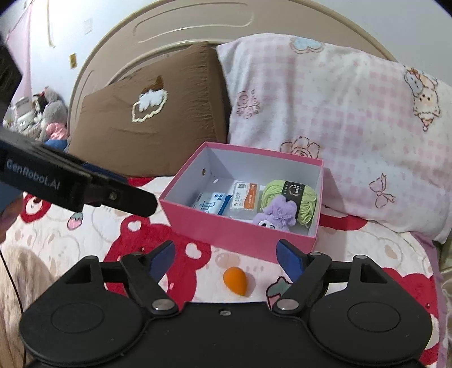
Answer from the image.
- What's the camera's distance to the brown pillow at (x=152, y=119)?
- 53 centimetres
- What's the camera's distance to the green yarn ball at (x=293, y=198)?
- 40 centimetres
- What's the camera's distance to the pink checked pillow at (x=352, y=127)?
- 37 centimetres
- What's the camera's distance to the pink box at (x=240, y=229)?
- 34 centimetres
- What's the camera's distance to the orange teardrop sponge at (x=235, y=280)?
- 34 centimetres
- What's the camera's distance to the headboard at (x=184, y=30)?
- 47 centimetres
